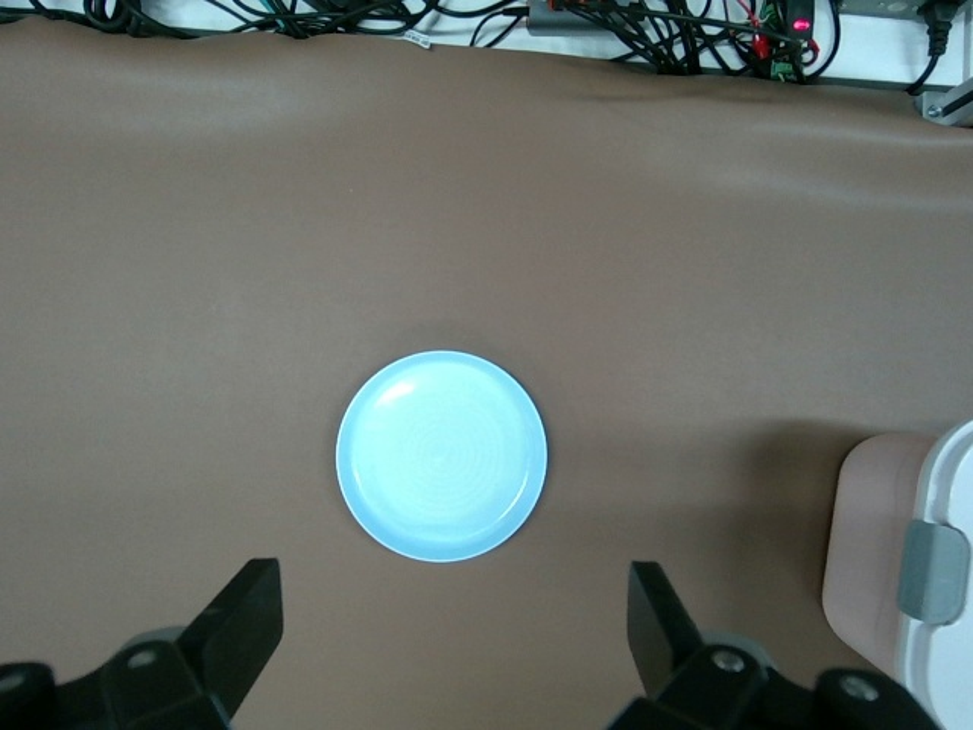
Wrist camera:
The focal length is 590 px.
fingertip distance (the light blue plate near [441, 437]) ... 0.37 metres
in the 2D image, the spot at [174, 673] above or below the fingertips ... below
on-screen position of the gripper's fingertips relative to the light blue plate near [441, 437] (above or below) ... below
